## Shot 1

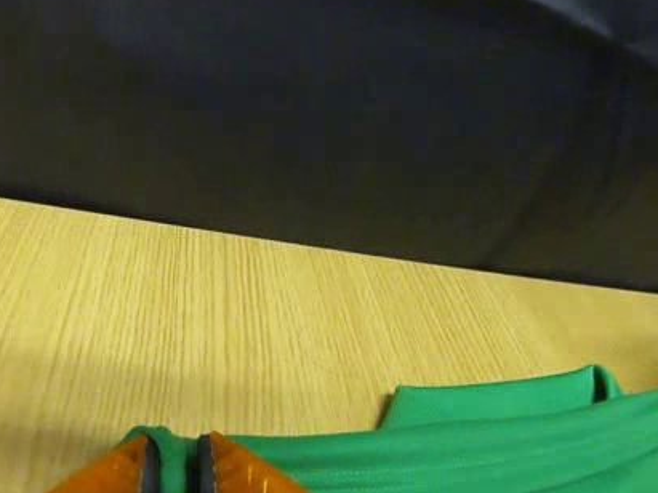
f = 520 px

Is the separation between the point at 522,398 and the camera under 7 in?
No

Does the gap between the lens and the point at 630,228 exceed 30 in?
No

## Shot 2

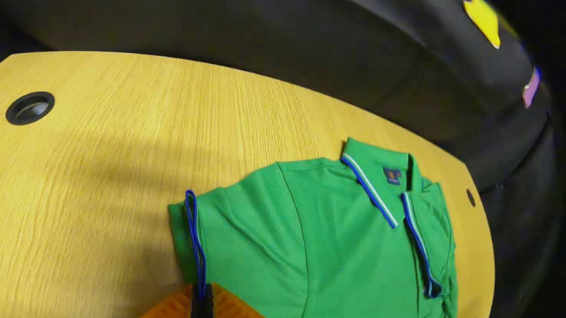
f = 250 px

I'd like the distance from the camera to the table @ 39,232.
3.3 in

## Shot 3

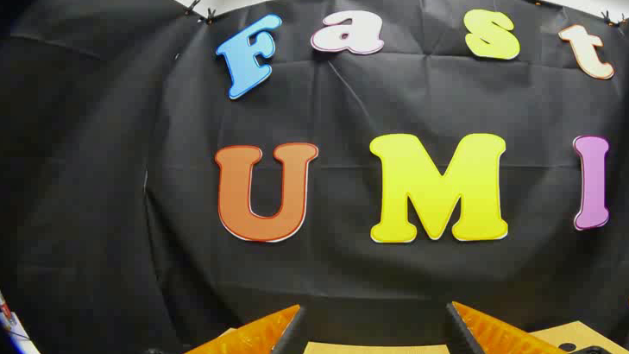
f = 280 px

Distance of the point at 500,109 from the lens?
22.2 in

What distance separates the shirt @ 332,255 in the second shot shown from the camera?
7.2 in

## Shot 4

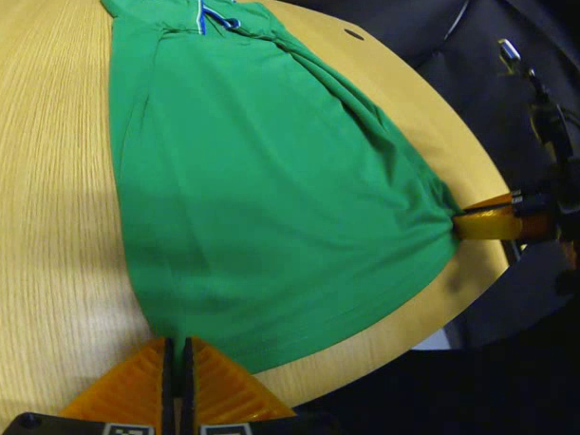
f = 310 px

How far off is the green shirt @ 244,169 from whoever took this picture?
7.8 in

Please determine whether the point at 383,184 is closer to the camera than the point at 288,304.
No

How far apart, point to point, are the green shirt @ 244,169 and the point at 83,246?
4.5 in

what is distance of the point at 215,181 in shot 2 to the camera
6.6 in

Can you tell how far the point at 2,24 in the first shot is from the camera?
6.0 in

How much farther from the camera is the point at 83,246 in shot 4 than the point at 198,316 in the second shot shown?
1.5 in

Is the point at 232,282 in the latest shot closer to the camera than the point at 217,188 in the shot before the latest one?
Yes

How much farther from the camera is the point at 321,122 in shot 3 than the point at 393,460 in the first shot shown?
20.2 in

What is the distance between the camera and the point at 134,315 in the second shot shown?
3.5 in

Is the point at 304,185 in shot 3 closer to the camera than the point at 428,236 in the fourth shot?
No

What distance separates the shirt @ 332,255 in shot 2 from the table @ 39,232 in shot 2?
8.3 in

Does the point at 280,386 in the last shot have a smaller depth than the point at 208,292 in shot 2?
No

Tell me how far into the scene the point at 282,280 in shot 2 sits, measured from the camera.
5.8 in

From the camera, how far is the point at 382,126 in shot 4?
11.9 in

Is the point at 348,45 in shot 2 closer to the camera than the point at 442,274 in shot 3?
Yes

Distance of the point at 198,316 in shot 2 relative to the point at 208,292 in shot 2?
0.8 in

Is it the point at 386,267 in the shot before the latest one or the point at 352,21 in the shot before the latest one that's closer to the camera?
The point at 386,267 in the shot before the latest one

